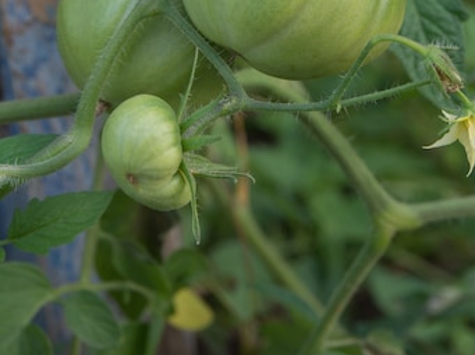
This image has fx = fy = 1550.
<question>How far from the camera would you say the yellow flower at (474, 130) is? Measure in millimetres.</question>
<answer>It's roughly 478 millimetres from the lens.</answer>
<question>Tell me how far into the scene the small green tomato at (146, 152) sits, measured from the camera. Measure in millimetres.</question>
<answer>Close to 466 millimetres.</answer>
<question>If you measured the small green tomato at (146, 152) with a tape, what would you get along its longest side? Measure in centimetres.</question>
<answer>My estimate is 3.5 centimetres.</answer>
